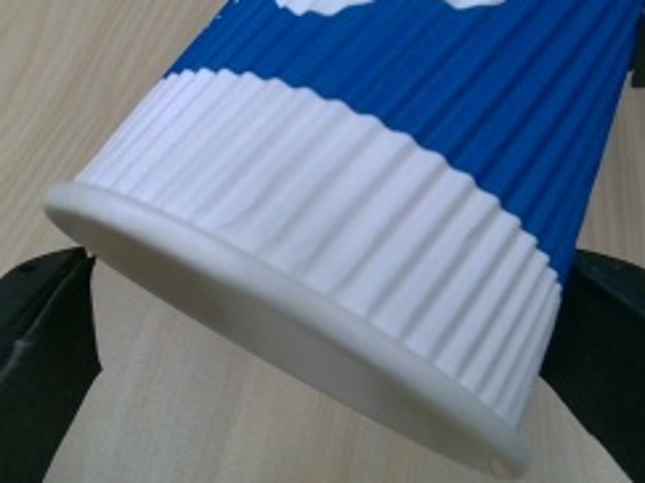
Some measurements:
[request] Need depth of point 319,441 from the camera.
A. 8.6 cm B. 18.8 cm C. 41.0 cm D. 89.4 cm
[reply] B. 18.8 cm
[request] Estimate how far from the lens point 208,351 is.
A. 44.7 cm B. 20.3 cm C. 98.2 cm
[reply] B. 20.3 cm
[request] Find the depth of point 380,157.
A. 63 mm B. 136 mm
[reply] A. 63 mm
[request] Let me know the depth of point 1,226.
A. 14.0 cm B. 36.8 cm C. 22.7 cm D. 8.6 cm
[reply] C. 22.7 cm
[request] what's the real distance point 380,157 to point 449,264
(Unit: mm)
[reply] 19 mm.
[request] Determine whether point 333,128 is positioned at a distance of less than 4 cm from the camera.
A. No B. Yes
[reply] A. No
